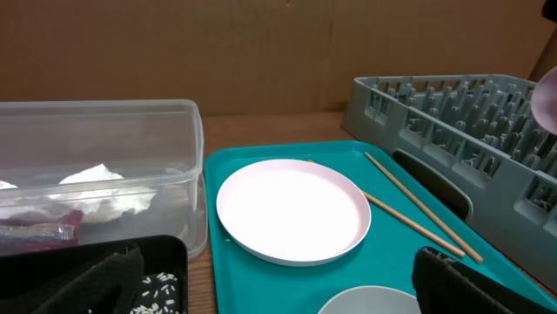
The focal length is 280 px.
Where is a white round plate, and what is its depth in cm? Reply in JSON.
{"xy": [292, 208], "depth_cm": 36.4}
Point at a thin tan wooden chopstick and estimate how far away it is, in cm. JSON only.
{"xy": [463, 244], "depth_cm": 33.3}
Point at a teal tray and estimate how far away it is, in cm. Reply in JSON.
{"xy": [262, 287], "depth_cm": 26.9}
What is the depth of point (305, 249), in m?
0.308
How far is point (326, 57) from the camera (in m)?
0.613
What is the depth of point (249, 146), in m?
0.505
